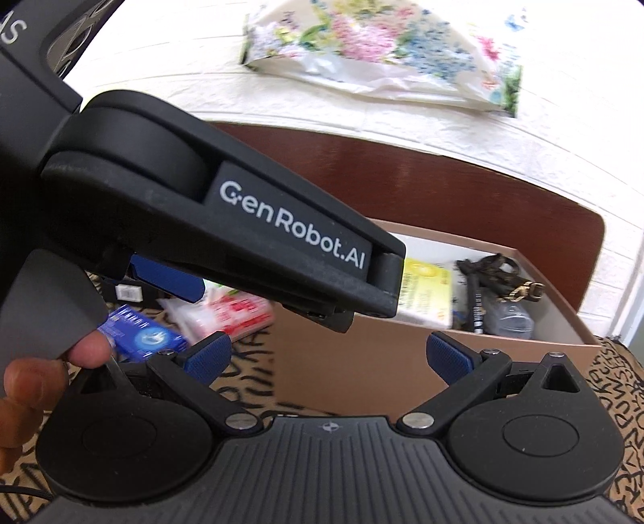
The depth at point (549, 424) is 4.5 centimeters.
From the viewpoint of this photo, point (340, 402) is 25.1 centimeters away.
Of point (420, 303) and point (188, 173), the camera is closer to point (188, 173).
The range from the camera to point (438, 441) is 5.0 centimeters.
The distance from the camera to point (541, 59) exceeds that to point (462, 472) by 30.9 centimeters.
The vector from point (188, 173) to point (340, 402) has a length of 25.1 centimeters.
